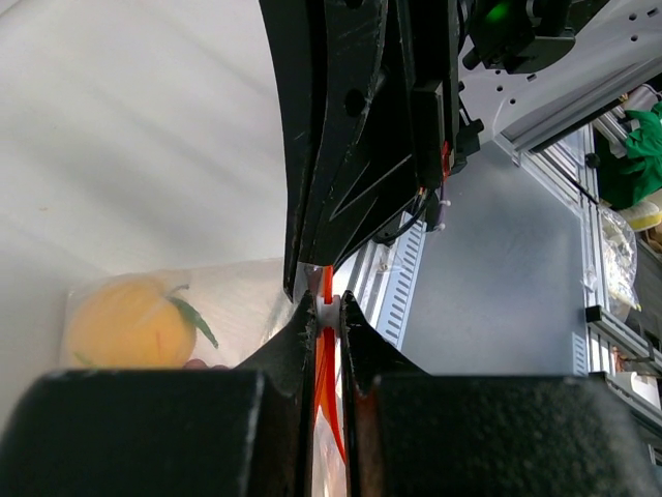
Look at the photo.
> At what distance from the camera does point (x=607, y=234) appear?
about 108.6cm
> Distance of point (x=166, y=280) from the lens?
about 35.0cm
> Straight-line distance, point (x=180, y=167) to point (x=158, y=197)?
about 4.1cm
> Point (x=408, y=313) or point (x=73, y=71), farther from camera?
point (x=408, y=313)
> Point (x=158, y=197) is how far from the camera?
about 37.1cm
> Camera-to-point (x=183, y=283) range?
about 35.7cm
